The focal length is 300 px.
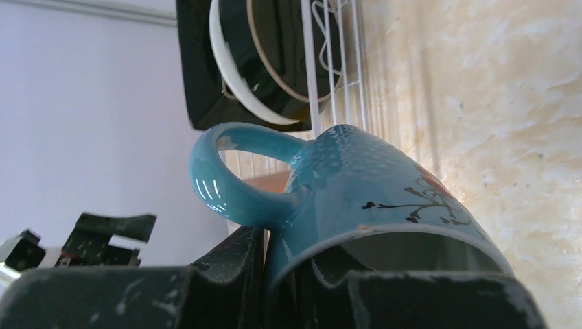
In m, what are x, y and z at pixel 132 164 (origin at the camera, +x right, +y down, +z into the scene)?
(-0.452, -0.005, 0.837)

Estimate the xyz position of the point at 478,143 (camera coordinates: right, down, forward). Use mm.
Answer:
(187, -23, 294)

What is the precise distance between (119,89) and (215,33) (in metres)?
0.661

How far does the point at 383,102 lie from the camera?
1.264 ft

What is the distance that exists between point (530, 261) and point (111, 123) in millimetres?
922

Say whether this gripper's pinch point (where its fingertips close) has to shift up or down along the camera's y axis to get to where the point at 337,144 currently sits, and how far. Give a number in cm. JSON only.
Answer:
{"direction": "up", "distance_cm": 3.0}

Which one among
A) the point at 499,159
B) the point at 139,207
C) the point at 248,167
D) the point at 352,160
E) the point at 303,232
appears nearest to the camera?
the point at 303,232

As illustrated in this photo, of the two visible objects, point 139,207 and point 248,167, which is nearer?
point 248,167

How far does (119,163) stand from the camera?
2.693 ft

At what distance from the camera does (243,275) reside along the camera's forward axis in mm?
64

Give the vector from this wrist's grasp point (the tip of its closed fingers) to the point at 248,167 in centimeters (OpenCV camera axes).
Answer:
(-10.3, -1.8, 60.3)

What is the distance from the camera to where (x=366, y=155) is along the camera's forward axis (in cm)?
11.6

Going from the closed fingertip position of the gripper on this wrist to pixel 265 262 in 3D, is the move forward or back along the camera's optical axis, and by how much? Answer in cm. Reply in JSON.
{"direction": "back", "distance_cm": 5.2}

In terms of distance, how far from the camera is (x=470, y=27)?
290mm

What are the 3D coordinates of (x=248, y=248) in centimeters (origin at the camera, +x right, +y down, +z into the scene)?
(-1.3, 2.4, 8.6)

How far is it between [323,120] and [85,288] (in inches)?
18.63

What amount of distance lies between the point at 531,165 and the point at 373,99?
7.72 inches

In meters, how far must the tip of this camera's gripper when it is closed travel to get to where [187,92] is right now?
0.229

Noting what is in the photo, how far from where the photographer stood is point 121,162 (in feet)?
2.702

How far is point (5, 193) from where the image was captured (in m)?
0.693

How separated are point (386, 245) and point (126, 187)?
868 mm

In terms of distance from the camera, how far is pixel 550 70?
24.2 cm

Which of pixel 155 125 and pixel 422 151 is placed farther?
pixel 155 125

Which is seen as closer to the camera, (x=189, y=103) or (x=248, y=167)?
(x=189, y=103)

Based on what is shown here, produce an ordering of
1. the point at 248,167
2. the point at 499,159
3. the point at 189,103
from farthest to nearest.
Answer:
the point at 248,167
the point at 189,103
the point at 499,159

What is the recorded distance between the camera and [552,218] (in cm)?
25.0
